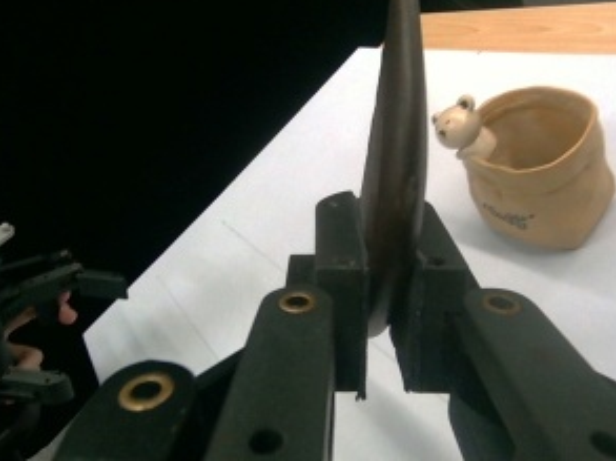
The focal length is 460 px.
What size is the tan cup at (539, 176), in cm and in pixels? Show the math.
Actual span ≈ 10.0 cm
Opposite edges: (518, 89), (557, 246)
Apparent span = √((557 - 518)² + (246 - 89)²) = 162 px
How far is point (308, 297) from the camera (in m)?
0.072
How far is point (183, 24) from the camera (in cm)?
108.4
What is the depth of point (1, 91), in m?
0.916
